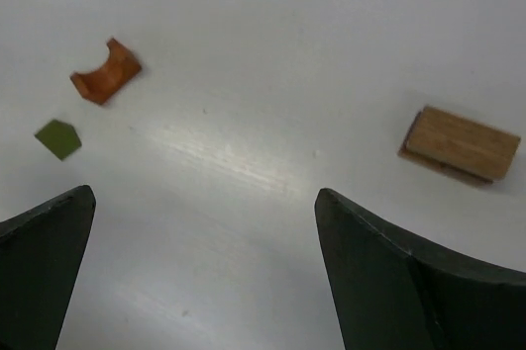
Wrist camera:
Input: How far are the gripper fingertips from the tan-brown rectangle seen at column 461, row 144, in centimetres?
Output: ~19.7 centimetres
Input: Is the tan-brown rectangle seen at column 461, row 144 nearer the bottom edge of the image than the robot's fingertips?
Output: no
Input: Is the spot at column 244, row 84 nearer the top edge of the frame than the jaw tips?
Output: yes
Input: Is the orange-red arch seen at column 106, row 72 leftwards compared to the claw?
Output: yes
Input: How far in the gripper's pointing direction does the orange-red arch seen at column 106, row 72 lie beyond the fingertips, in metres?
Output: ~0.221 metres
